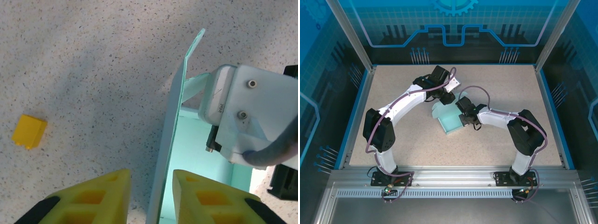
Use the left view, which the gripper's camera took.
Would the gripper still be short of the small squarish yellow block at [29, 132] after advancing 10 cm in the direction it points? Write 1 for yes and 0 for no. 1
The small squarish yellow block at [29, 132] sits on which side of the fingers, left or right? Should be left.
